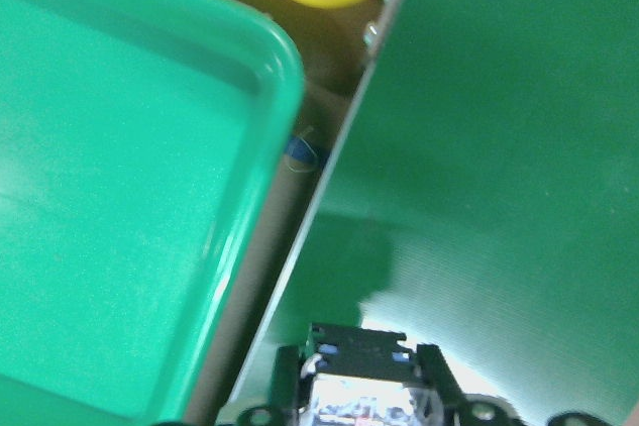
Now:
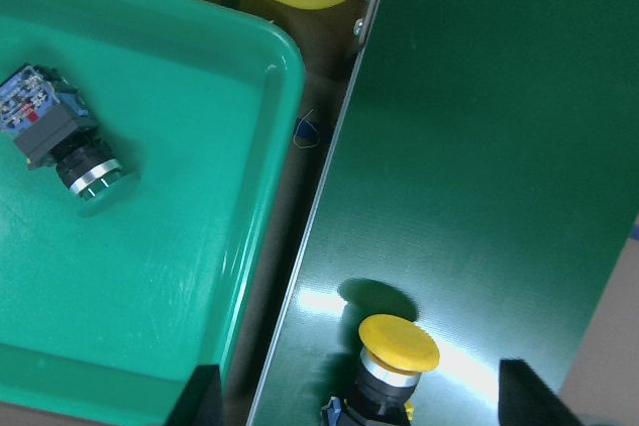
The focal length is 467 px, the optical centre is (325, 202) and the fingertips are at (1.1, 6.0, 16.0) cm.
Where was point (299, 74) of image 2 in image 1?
[296, 81]
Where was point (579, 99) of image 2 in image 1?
out of view
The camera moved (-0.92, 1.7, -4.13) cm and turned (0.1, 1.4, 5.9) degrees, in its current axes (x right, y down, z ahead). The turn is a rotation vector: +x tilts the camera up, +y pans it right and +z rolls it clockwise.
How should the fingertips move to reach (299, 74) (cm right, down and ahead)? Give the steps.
Same point in image 1: (296, 81)
Lens distortion: small
With the camera's turn undone = (296, 81) rotated by (-0.1, -1.4, -5.9) degrees = (272, 86)
Shift in x = 272 − 299 = -27 px
Pixels from centre = 272 − 325 = -53 px
Depth = (focal length × move right − pixels from centre × move ahead) / shift = (467 × (-0.92) − (-53) × (-4.13)) / (-27) = (-429.64 − 218.89) / (-27) = -648.53 / (-27) = 24.0 cm
Right of the camera = (x − centre x) × depth / focal length = (299 − 325) × 24.0 / 467 = -1.3 cm
Down from the camera = (y − centre y) × depth / focal length = (74 − 202) × 24.0 / 467 = -6.6 cm
From the fingertips = (right, down, depth) − fingertips = (-1.3, -6.6, 24.0) − (1.1, 6.0, 16.0) = (-2.4, -12.6, 8.0) cm
Between the fingers? no
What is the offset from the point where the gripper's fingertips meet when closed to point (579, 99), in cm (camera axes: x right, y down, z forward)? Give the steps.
Same point in image 1: out of view, so can't triangulate
Depth ≈ 20.9 cm
Right of the camera = (x − centre x) × depth / focal length = (579 − 325) × 20.9 / 467 = 11.4 cm
Down from the camera = (y − centre y) × depth / focal length = (99 − 202) × 20.9 / 467 = -4.6 cm
From the fingertips = (right, down, depth) − fingertips = (11.4, -4.6, 20.9) − (1.1, 6.0, 16.0) = (10.3, -10.6, 4.9) cm
Between the fingers? no
